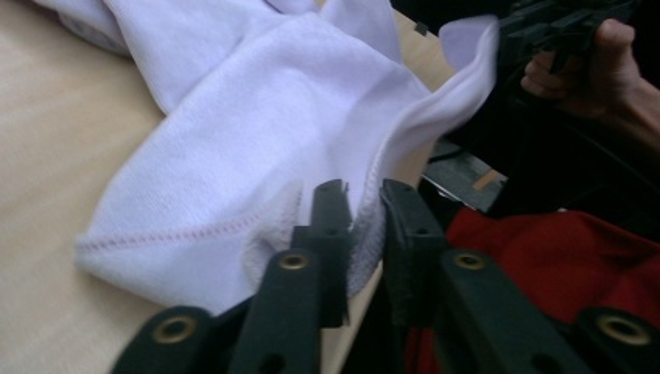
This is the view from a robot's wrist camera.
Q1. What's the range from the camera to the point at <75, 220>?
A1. approximately 0.142 m

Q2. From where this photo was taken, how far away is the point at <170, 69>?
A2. approximately 0.195 m

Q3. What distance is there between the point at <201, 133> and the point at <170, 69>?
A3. approximately 0.062 m

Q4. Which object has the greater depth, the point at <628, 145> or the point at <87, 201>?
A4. the point at <628, 145>

